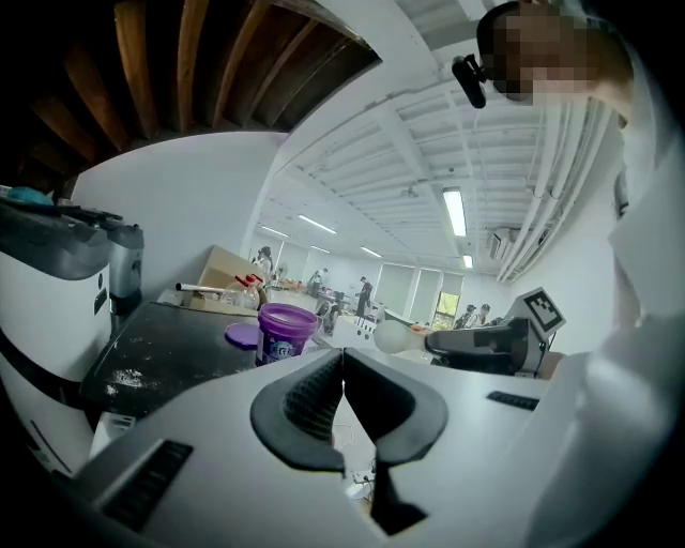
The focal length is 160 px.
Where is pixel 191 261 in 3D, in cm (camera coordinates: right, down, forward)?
(-130.5, -8.1, 112.5)

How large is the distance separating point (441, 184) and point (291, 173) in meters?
2.138

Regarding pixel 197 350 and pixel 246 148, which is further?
pixel 246 148

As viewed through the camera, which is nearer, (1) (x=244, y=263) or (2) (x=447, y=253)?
(1) (x=244, y=263)

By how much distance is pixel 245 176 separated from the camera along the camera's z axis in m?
1.324

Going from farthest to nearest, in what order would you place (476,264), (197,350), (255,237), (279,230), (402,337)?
(255,237), (279,230), (476,264), (197,350), (402,337)

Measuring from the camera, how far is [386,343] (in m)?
0.211

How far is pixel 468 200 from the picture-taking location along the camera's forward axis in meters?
1.684

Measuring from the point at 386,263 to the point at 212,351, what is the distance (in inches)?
196.86

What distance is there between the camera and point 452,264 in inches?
156.54

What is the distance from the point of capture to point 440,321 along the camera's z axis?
421.4cm

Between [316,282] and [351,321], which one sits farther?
[316,282]

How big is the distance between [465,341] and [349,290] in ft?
16.611

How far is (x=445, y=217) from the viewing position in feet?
7.120

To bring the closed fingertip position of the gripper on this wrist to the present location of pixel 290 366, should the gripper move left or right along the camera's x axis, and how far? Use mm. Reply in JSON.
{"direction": "left", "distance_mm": 35}

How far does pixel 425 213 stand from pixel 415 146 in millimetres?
1605

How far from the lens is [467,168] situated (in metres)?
1.331

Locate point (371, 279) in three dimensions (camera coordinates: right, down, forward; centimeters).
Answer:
(99.7, 28.3, 502.5)

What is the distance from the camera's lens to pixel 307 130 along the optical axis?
1.212 metres

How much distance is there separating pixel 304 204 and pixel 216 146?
2.599 m

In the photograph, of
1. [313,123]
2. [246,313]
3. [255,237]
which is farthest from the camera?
[255,237]

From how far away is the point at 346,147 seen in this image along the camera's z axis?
64.35 inches

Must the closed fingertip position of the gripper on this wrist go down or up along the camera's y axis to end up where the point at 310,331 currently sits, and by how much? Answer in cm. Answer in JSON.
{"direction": "down", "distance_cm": 10.6}

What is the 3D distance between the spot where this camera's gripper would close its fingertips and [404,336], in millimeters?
131

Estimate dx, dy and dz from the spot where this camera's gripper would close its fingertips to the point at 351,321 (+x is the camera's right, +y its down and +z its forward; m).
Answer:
(0.228, 0.999, 3.155)

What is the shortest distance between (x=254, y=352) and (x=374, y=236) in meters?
4.172

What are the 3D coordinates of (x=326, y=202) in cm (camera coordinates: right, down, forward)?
(-27.6, -142.7, 323.6)
